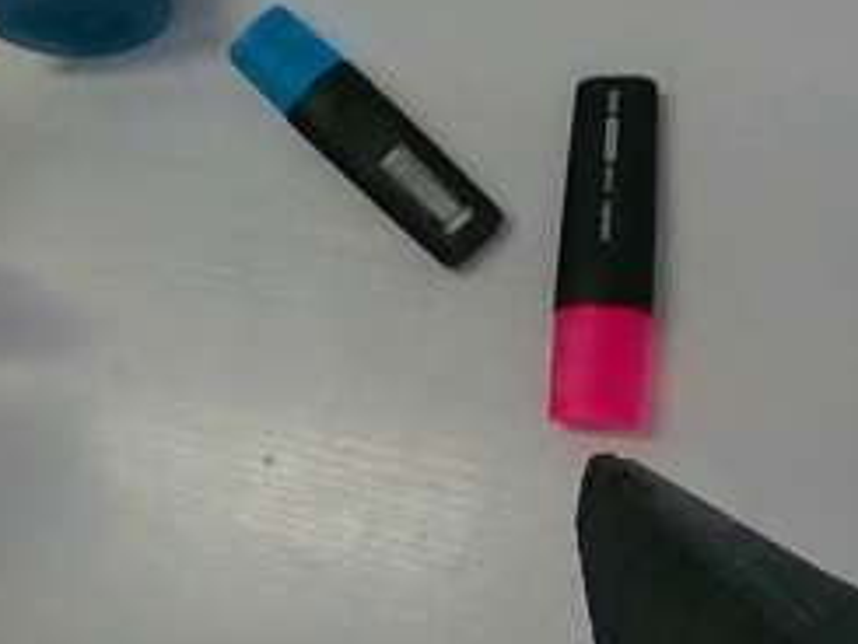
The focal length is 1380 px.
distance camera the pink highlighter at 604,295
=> approximately 38.5 cm
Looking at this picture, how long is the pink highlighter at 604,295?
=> approximately 10.4 cm
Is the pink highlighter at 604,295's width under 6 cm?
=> yep
